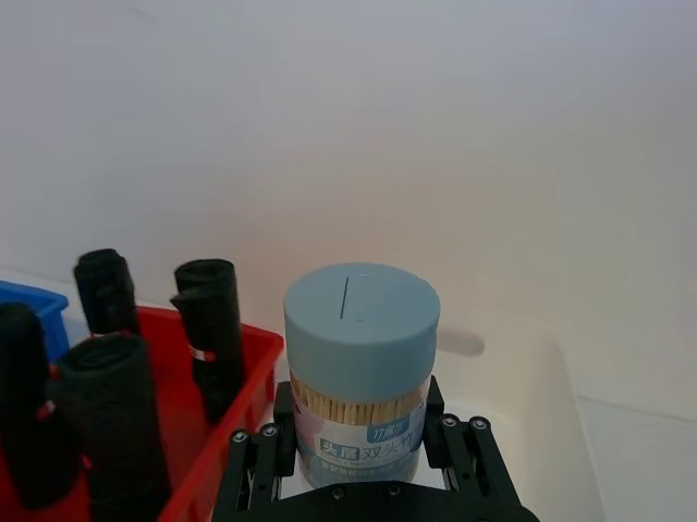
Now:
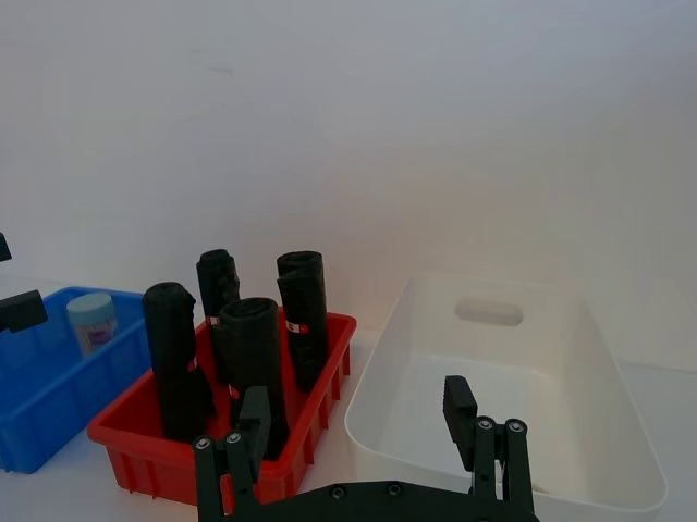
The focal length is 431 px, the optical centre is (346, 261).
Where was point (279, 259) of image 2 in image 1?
[178, 270]
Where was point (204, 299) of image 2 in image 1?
[85, 308]
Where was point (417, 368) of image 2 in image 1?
hidden
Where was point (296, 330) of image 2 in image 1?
[201, 357]
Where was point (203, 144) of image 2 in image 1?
[111, 104]
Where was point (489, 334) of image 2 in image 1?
[442, 363]
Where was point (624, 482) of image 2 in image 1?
out of view
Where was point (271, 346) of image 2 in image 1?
[136, 405]
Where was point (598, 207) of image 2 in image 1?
[585, 223]
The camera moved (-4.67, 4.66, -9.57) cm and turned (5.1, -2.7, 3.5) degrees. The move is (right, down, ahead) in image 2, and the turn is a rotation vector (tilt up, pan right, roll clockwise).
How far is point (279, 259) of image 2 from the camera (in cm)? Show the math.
In image 1: (178, 270)
Lens distortion: small
With the camera's turn undone = (178, 270) rotated by (-5.1, 2.7, -3.5) degrees = (202, 318)
Parallax in x = 202 − 279 = -77 px
Pixels from centre = 202 − 346 = -144 px
Depth = (focal length × move right − pixels from centre × move ahead) / parallax = (431 × (-4.67) − (-144) × (-9.57)) / (-77) = (-2012.77 − 1378.08) / (-77) = -3390.85 / (-77) = 44.0 cm
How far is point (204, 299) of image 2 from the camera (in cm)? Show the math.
In image 1: (85, 308)
Lens distortion: small
With the camera's turn undone = (85, 308) rotated by (-5.1, 2.7, -3.5) degrees = (113, 361)
Parallax in x = 113 − 204 = -91 px
Pixels from centre = 113 − 346 = -233 px
Depth = (focal length × move right − pixels from centre × move ahead) / parallax = (431 × (-4.67) − (-233) × (-9.57)) / (-91) = (-2012.77 − 2229.81) / (-91) = -4242.58 / (-91) = 46.6 cm
